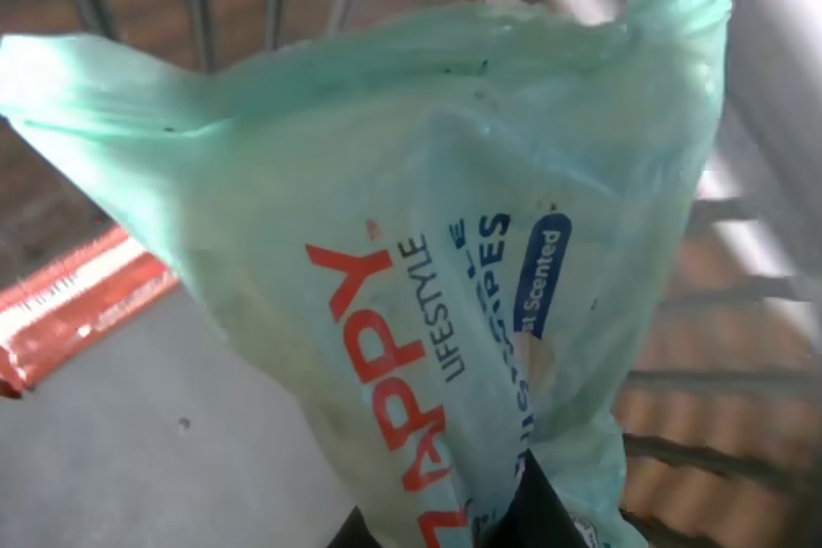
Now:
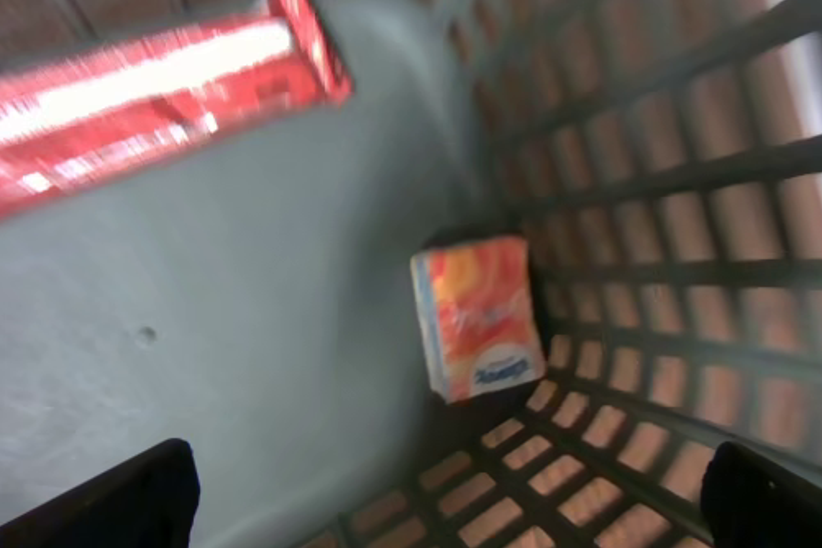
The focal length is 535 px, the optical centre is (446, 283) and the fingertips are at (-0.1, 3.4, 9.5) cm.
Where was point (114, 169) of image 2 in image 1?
[136, 309]
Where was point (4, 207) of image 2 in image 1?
[63, 355]
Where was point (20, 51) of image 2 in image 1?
[56, 244]
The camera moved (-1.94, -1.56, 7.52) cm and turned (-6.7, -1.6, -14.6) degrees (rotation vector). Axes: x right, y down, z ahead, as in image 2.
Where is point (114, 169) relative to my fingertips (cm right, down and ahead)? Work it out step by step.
Same point in image 1: (136, 309)
Lens distortion: small
Without the rotation = (136, 309) rotated by (6.7, 1.6, 14.6) degrees = (164, 170)
Parallax in x = 164 - 114 = 50 px
Pixels from centre = 164 - 446 = -282 px
Depth = (focal length × move right - pixels from centre × move ahead) / parallax = (535 × (-1.94) - (-282) × 7.52) / 50 = (-1037.9 - (-2120.64)) / 50 = 1082.74 / 50 = 21.7 cm
Right of the camera ≈ -13.7 cm
Down from the camera ≈ -4.7 cm
From the fingertips = (right, down, depth) - fingertips = (-13.7, -4.7, 21.7) - (-0.1, 3.4, 9.5) = (-13.6, -8.1, 12.2) cm
Between the fingers? no
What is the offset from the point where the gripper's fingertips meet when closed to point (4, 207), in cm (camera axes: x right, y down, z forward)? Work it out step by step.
Same point in image 1: (63, 355)
Lens distortion: small
Without the rotation = (63, 355) rotated by (6.7, 1.6, 14.6) degrees = (87, 197)
Parallax in x = 87 - 4 = 83 px
Pixels from centre = 87 - 446 = -359 px
Depth = (focal length × move right - pixels from centre × move ahead) / parallax = (535 × (-1.94) - (-359) × 7.52) / 83 = (-1037.9 - (-2699.68)) / 83 = 1661.78 / 83 = 20.0 cm
Right of the camera ≈ -16.8 cm
Down from the camera ≈ -2.9 cm
From the fingertips = (right, down, depth) - fingertips = (-16.8, -2.9, 20.0) - (-0.1, 3.4, 9.5) = (-16.7, -6.3, 10.5) cm
Between the fingers? no
